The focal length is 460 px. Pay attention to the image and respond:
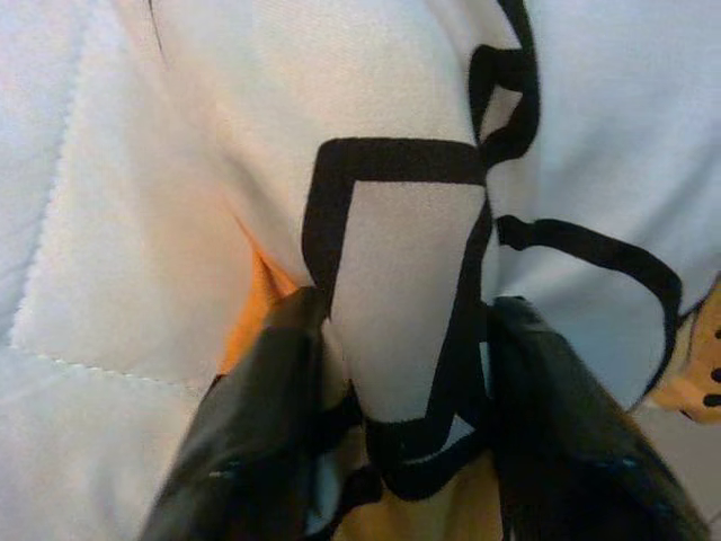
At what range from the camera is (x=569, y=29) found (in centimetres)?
7.9

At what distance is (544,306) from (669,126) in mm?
42

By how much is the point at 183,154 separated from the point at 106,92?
0.019 m

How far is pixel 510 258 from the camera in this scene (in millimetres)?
93

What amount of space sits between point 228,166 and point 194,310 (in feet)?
0.117

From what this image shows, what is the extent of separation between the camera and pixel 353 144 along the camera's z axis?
2.63 inches

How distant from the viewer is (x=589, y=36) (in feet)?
0.264

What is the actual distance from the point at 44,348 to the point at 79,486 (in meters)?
0.030

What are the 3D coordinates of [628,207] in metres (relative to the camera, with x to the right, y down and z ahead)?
(0.053, -0.013, 0.092)

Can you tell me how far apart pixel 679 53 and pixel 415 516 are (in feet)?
0.322

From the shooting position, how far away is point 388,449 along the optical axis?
0.259 feet

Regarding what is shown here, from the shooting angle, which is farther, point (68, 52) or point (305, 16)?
point (68, 52)

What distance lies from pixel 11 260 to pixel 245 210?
0.165 ft

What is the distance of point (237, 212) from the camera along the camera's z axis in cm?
9.2

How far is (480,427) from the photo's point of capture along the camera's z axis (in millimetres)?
81

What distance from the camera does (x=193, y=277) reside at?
0.328ft

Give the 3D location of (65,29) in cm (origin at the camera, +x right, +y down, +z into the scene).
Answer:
(-6.2, -5.0, 9.5)

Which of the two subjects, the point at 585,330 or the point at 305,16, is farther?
the point at 585,330

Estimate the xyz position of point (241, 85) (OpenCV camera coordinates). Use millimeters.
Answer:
(-19, -29, 72)

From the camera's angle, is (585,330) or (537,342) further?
(585,330)

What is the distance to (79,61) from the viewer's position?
0.093m
